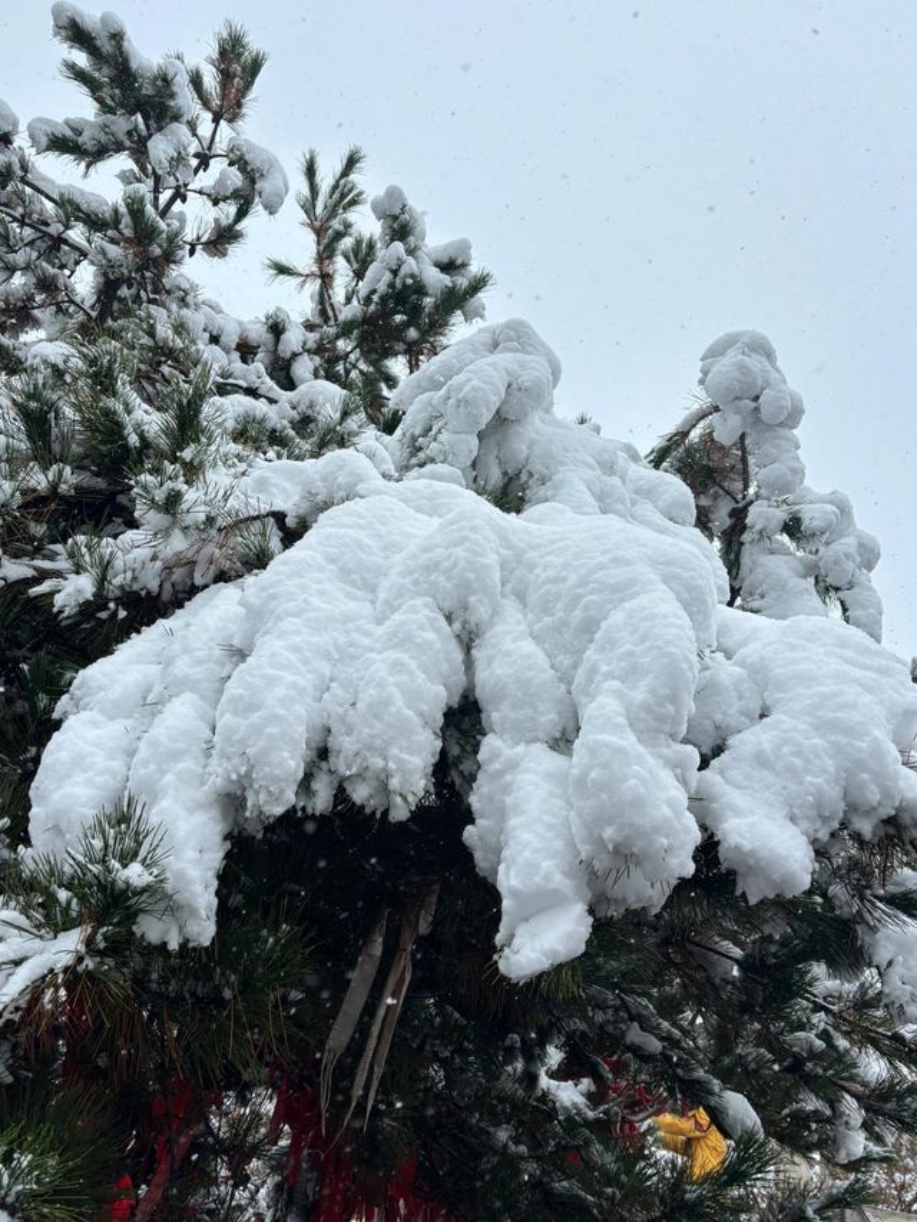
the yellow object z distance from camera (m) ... 1.72
